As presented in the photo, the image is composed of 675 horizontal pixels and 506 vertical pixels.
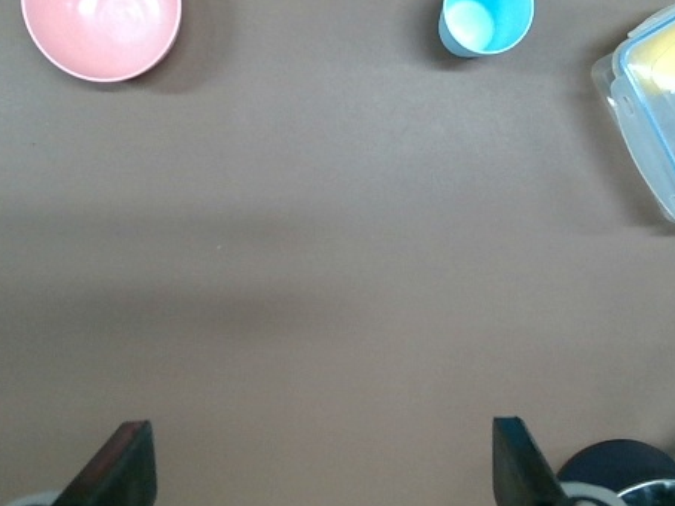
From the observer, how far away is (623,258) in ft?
1.911

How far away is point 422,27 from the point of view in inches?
21.44

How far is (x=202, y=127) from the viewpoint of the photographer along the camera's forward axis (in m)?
0.562

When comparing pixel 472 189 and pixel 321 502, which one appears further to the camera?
pixel 321 502

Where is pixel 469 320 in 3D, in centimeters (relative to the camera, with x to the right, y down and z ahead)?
(13.6, 6.9, 59.4)

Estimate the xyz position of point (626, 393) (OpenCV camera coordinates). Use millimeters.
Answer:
(309, 150, 608)

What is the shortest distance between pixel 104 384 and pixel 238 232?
0.210m

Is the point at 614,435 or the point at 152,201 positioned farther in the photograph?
the point at 614,435

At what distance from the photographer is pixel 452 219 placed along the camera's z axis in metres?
0.576

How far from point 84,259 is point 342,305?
0.861ft

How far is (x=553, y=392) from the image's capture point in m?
0.607

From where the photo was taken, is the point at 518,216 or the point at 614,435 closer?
the point at 518,216

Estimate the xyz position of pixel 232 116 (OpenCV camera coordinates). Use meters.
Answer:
(-0.102, -0.133, 0.560)

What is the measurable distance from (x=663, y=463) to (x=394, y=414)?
0.274m

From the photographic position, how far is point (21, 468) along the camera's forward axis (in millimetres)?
624

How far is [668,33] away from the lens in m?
0.485

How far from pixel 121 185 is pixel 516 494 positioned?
1.726 ft

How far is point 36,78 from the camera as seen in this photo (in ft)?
1.820

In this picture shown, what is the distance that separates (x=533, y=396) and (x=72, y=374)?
0.478 m

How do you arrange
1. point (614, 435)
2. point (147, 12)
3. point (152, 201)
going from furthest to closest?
point (614, 435) > point (152, 201) > point (147, 12)

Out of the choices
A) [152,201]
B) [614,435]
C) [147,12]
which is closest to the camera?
[147,12]

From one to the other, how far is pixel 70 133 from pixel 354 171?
0.279 meters

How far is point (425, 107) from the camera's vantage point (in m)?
0.558
